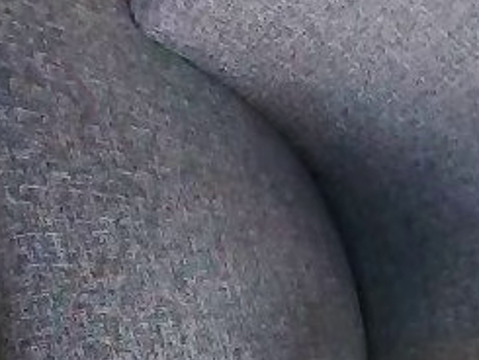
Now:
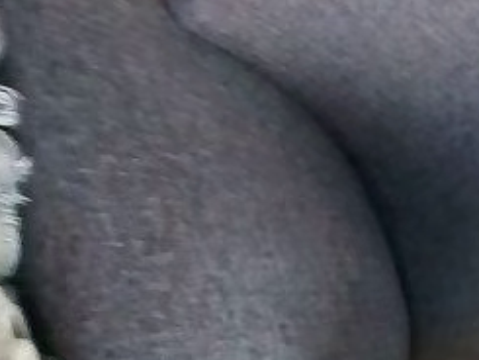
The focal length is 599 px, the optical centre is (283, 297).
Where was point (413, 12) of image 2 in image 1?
[380, 35]
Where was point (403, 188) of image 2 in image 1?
[365, 207]
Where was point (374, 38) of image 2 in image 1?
[341, 58]
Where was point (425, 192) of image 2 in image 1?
[386, 212]
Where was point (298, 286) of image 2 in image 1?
[254, 308]
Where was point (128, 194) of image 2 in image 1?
[79, 213]
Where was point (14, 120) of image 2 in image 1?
out of view
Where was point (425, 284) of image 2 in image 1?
[383, 304]
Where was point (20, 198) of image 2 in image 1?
out of view
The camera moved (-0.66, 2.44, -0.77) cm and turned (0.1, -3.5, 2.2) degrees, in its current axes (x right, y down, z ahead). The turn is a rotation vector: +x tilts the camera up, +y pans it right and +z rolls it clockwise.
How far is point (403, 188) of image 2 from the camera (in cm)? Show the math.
In image 1: (365, 207)
Lens distortion: small
With the camera's turn undone = (365, 207) rotated by (-0.1, 3.5, -2.2) degrees = (399, 203)
Disparity in y = 203 - 188 = 15 px
Pixels from centre = 203 - 297 = -94 px
Depth = (focal length * move down - pixels from centre * move ahead) / disparity = (599 * 2.44 - (-94) * (-0.77)) / 15 = (1461.56 - 72.38) / 15 = 1389.18 / 15 = 92.6 cm
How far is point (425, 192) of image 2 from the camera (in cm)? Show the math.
In image 1: (386, 212)
Lens distortion: small
With the camera's turn undone = (386, 212) rotated by (-0.1, 3.5, -2.2) degrees = (421, 207)
Disparity in y = 207 - 192 = 15 px
Pixels from centre = 207 - 297 = -90 px
Depth = (focal length * move down - pixels from centre * move ahead) / disparity = (599 * 2.44 - (-90) * (-0.77)) / 15 = (1461.56 - 69.3) / 15 = 1392.26 / 15 = 92.8 cm
